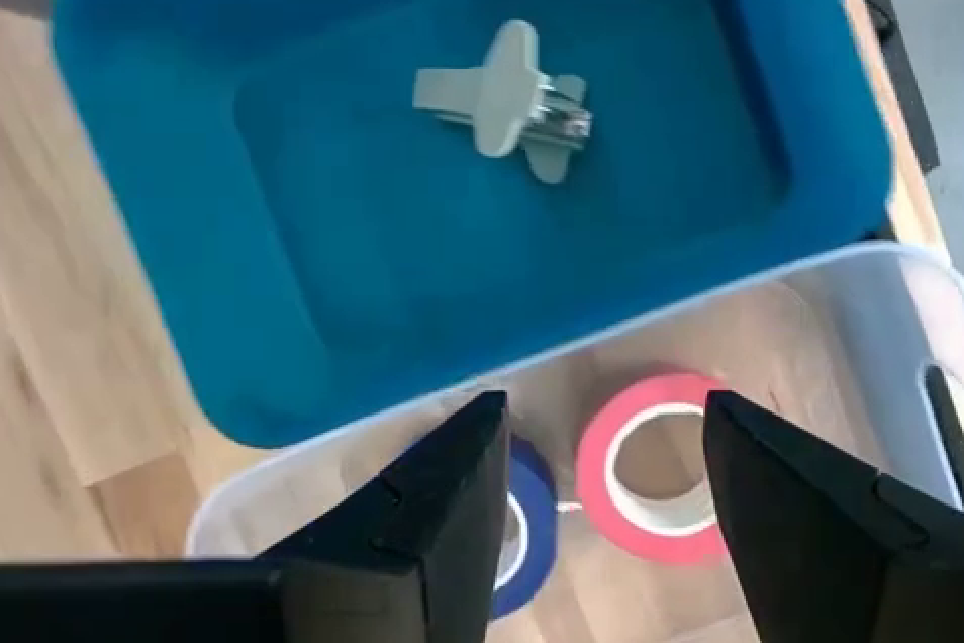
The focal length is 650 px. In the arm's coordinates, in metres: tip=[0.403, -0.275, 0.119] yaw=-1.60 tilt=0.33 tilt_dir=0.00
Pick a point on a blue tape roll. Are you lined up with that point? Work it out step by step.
Blue tape roll: at (526, 565)
Where the gripper would land: (588, 347)
Error right in the image ~ -0.021 m
Error up in the image ~ -0.067 m
Image right, in the arm's axes = (cos(yaw), sin(yaw)) = (cos(-1.60), sin(-1.60)) = (-0.029, -1.000)
Image up, in the arm's axes = (-sin(yaw), cos(yaw)) = (1.000, -0.029)
Move = error right * image right + error up * image up = -0.021 * (-0.029, -1.000) + (-0.067) * (1.000, -0.029) = (-0.066, 0.023) m
New position = tip + move = (0.403, -0.275) + (-0.066, 0.023) = (0.337, -0.252) m
Distance to move = sqrt((-0.066)**2 + 0.023**2) = 0.070 m
Lined up (within 0.02 m)? 0.070 >= 0.02, so no
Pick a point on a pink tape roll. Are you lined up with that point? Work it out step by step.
Pink tape roll: at (665, 532)
Where the gripper would land: (588, 347)
Error right in the image ~ 0.025 m
Error up in the image ~ -0.059 m
Image right, in the arm's axes = (cos(yaw), sin(yaw)) = (cos(-1.60), sin(-1.60)) = (-0.029, -1.000)
Image up, in the arm's axes = (-sin(yaw), cos(yaw)) = (1.000, -0.029)
Move = error right * image right + error up * image up = 0.025 * (-0.029, -1.000) + (-0.059) * (1.000, -0.029) = (-0.060, -0.023) m
New position = tip + move = (0.403, -0.275) + (-0.060, -0.023) = (0.343, -0.298) m
Distance to move = sqrt((-0.060)**2 + (-0.023)**2) = 0.064 m
Lined up (within 0.02 m)? 0.064 >= 0.02, so no
